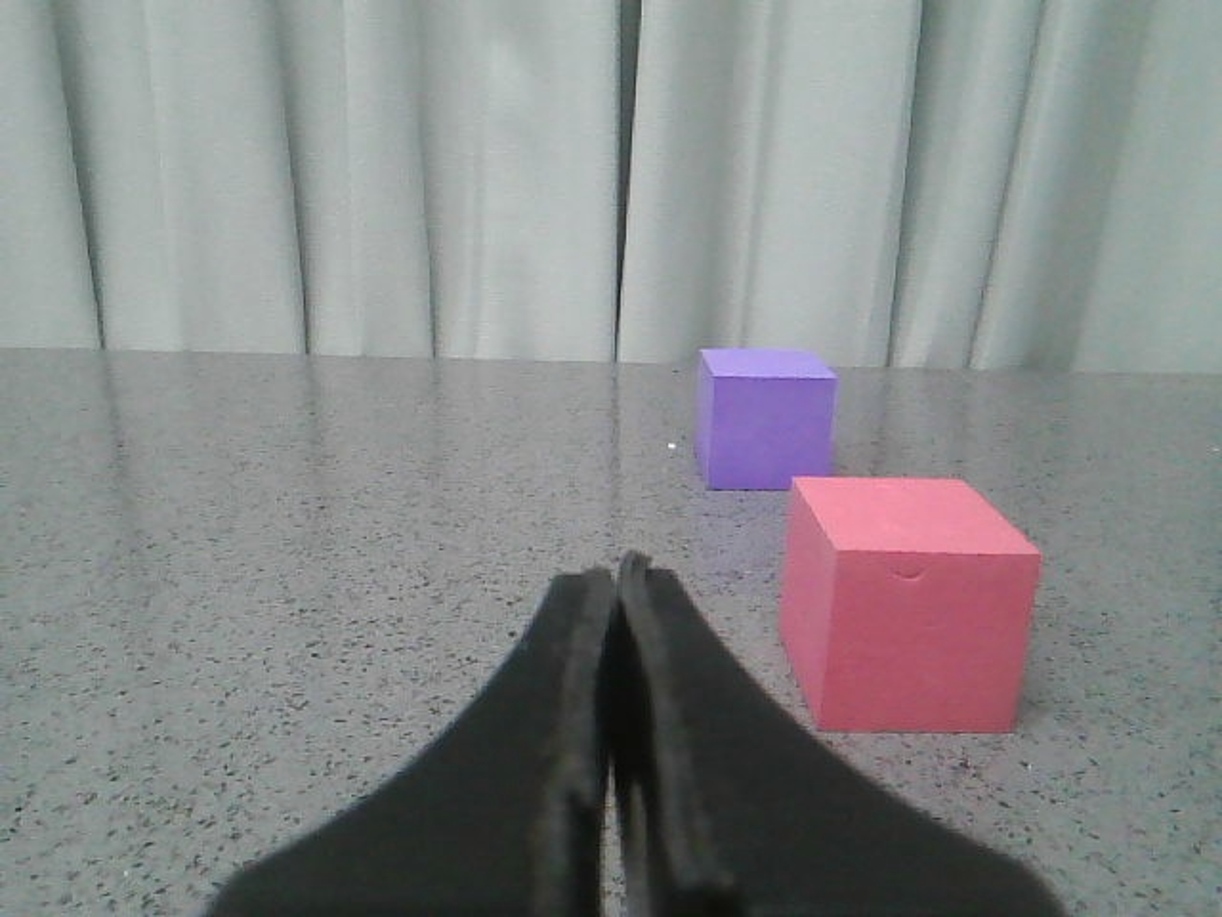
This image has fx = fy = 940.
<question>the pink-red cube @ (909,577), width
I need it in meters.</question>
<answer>0.083 meters</answer>
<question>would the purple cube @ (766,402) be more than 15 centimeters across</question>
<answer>no</answer>
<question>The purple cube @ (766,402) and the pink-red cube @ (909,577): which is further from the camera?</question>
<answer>the purple cube</answer>
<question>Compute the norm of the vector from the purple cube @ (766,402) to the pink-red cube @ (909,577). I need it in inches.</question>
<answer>7.8 inches</answer>
